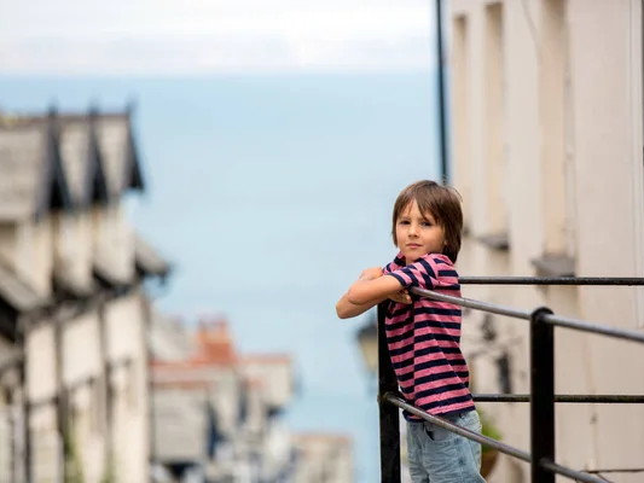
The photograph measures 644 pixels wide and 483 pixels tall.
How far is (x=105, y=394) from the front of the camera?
90.8 feet

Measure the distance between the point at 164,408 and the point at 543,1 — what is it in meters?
28.8

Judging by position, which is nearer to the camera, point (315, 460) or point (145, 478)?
point (145, 478)

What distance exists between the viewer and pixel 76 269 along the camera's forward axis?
84.4 ft

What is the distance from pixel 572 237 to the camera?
35.3 feet

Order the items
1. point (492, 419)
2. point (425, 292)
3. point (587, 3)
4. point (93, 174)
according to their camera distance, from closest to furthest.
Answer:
1. point (425, 292)
2. point (587, 3)
3. point (492, 419)
4. point (93, 174)

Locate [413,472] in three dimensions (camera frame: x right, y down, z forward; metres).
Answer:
(0.30, 0.75, 5.68)

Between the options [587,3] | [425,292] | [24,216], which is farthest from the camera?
[24,216]

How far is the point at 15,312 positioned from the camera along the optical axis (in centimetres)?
2256

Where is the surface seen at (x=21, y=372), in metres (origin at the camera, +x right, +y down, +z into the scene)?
(-3.86, 1.68, 22.62)

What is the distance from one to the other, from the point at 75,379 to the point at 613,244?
18.2m

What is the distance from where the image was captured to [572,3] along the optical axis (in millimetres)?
9491

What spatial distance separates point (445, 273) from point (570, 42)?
4.62 meters

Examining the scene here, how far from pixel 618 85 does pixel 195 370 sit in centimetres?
3489

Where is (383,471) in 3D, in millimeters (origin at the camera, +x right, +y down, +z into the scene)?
(211, 788, 6034)

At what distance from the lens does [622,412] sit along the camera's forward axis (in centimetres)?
840

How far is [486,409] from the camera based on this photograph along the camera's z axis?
15.4 m

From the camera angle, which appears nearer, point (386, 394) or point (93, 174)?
point (386, 394)

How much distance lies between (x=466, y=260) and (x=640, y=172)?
8782 millimetres

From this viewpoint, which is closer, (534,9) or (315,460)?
(534,9)

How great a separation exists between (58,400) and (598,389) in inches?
645

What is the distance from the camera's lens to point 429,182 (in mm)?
5584

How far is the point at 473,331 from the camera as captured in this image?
15445mm
